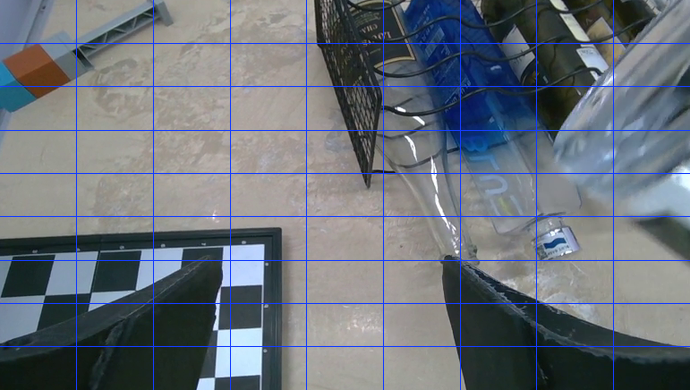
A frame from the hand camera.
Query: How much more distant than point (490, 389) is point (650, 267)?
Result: 27 centimeters
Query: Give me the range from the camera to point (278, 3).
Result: 50 centimeters
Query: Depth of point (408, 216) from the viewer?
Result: 38 centimeters
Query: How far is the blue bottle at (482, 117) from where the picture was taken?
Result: 35 centimeters
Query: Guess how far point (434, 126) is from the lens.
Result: 34 centimeters
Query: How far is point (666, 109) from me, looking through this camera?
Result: 12 centimeters
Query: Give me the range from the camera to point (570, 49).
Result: 37 centimeters
